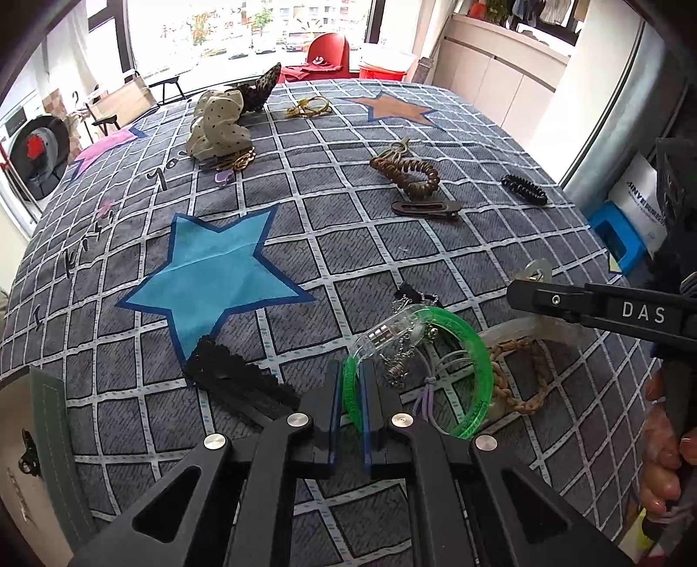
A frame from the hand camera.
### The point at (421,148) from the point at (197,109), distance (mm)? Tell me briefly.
The estimated distance from the point at (197,109) to the point at (421,148) is 252 mm.

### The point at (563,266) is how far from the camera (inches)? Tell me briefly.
From the lens, the point at (563,266) is about 7.7 in away.

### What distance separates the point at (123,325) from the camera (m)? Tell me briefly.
The distance between the lens and the point at (123,325) is 0.129 m.

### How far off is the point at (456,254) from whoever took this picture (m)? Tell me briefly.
From the viewpoint of this photo, the point at (456,254) is 0.182 m away.

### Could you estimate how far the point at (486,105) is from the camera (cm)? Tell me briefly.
The point at (486,105) is at a depth of 117.0 cm.

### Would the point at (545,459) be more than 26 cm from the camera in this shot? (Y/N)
N

